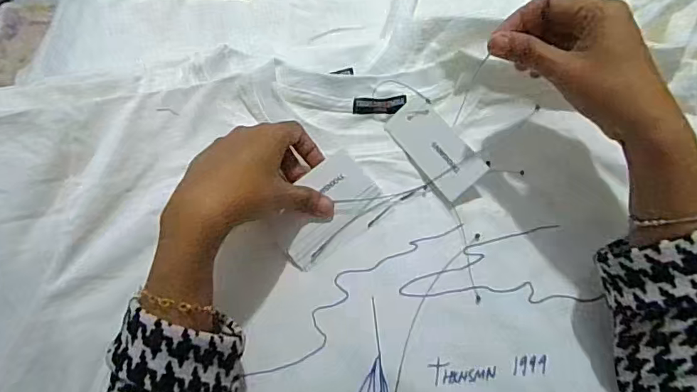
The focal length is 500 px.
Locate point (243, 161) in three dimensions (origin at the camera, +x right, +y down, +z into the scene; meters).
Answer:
(-0.070, -0.023, 0.332)

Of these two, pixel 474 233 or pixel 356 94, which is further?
pixel 356 94

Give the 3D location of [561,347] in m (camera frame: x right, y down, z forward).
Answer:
(0.153, 0.109, 0.358)

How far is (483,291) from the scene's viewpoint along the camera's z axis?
0.371m

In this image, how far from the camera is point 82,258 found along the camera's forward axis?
37.0cm

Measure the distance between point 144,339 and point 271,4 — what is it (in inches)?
13.35

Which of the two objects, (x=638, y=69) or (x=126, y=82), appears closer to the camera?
(x=638, y=69)

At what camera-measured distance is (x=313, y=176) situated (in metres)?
0.404

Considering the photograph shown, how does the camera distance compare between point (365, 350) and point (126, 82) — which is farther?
point (126, 82)

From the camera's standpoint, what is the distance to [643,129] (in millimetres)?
298

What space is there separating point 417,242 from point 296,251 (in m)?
0.095

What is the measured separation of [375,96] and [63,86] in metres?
0.253

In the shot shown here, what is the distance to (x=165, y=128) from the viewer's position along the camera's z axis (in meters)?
0.422

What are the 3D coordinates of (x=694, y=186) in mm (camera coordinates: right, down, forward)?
(200, -6, 290)

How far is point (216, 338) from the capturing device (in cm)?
30.6

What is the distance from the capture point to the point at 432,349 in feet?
1.171

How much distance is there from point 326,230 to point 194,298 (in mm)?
124

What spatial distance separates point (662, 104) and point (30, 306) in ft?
1.404

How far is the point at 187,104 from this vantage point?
0.430 metres

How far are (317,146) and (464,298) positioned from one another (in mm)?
165

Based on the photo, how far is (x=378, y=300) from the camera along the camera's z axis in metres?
0.374

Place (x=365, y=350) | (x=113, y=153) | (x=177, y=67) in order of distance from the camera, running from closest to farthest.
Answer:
(x=365, y=350)
(x=113, y=153)
(x=177, y=67)

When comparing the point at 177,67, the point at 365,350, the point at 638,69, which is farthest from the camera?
the point at 177,67
